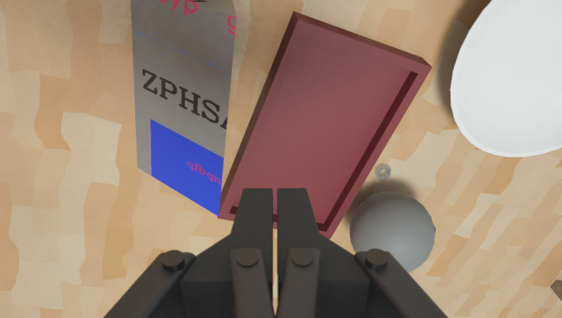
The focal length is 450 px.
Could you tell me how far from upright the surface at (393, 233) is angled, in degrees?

41

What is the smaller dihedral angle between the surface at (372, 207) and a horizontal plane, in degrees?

86

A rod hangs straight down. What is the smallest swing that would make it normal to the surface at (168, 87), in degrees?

43

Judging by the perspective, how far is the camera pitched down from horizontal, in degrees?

54

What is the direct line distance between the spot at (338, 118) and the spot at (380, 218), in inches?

3

